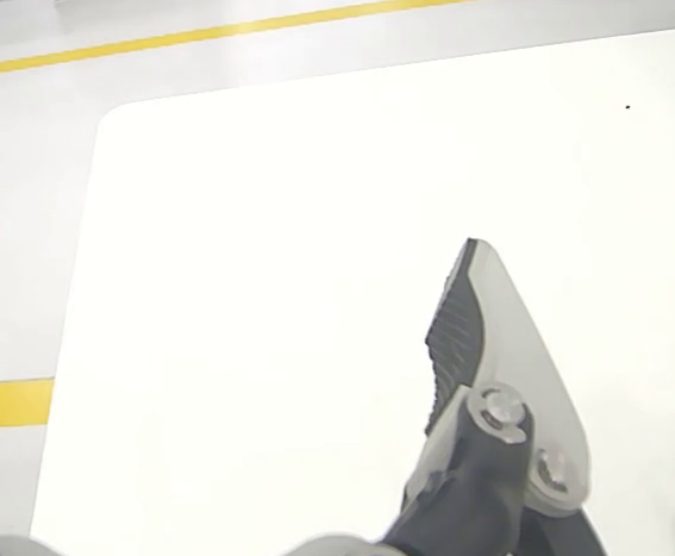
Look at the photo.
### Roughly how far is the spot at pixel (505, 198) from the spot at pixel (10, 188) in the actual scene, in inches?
59.3

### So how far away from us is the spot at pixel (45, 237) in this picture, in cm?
136.2

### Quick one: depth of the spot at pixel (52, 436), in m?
0.292

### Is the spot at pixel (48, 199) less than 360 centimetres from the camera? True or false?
True.

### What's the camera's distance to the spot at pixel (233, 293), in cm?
35.7

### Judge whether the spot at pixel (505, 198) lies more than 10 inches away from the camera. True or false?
True.

